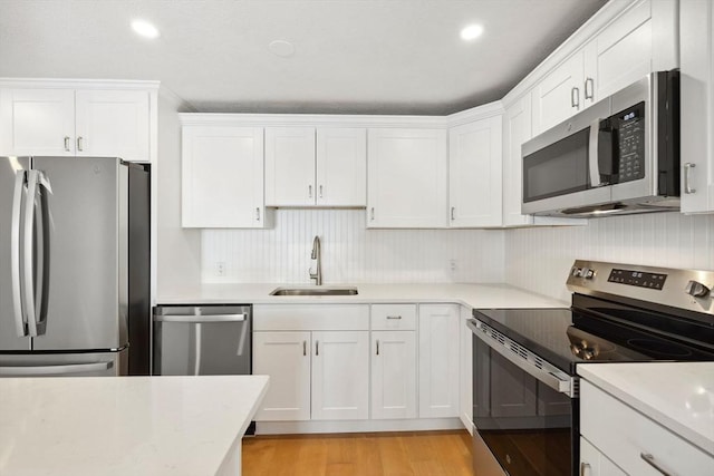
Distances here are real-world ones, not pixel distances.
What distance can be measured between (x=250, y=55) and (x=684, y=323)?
2258 millimetres

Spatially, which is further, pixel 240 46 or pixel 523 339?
pixel 240 46

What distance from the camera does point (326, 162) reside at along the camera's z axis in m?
2.83

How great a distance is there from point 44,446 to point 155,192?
200cm

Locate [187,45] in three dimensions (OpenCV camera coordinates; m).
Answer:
(-0.86, -0.98, 1.98)

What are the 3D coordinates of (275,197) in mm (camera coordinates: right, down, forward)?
(-593, -291, 2814)

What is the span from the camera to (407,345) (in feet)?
8.17

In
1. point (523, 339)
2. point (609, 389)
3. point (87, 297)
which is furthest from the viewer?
point (87, 297)

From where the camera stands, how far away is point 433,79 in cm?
241

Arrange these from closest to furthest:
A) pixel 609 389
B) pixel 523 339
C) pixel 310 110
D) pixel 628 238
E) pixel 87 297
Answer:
1. pixel 609 389
2. pixel 523 339
3. pixel 628 238
4. pixel 87 297
5. pixel 310 110

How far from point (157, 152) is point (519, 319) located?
90.4 inches

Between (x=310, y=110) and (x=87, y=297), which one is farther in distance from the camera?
(x=310, y=110)

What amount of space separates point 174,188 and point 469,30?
2101 millimetres

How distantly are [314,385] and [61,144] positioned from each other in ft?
7.15

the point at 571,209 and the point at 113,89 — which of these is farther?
the point at 113,89

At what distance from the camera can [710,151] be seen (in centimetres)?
104

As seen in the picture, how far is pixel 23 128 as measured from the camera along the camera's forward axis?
240cm

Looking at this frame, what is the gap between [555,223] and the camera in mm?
2148

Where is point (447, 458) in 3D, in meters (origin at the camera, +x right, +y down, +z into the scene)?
(0.52, 1.27, 2.24)

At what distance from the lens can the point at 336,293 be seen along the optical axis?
3006mm

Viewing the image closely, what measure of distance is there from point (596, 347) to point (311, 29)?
177 centimetres

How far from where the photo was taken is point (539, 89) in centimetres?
205

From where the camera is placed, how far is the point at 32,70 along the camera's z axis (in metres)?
2.28
